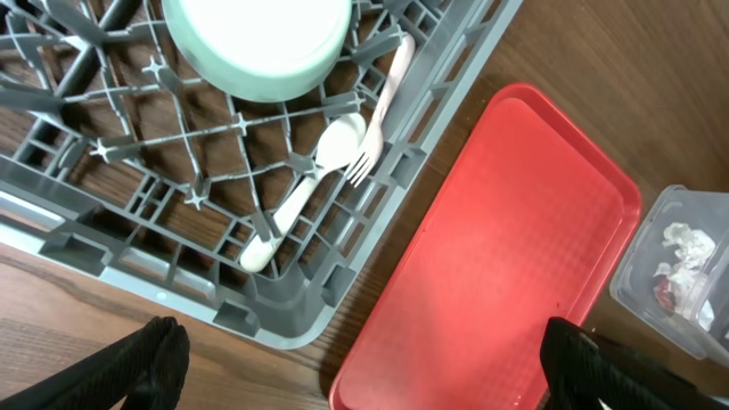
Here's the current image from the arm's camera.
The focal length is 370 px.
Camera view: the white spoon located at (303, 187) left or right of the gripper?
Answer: Left.
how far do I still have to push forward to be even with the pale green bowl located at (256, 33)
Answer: 15.5 centimetres.
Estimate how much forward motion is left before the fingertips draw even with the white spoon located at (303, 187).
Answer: 21.5 centimetres.
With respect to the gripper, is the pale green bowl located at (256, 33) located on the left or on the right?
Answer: Left.
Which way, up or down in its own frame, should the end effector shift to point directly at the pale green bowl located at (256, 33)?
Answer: Up.
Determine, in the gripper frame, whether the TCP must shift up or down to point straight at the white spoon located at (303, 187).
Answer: Down.
